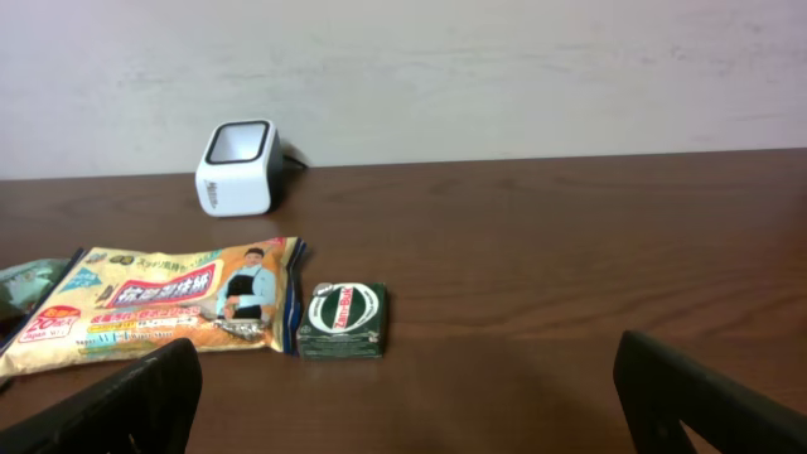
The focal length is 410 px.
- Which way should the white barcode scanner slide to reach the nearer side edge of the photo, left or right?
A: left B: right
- A
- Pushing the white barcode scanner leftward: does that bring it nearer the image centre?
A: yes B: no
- B
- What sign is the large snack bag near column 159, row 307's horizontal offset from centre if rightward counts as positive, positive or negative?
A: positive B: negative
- B
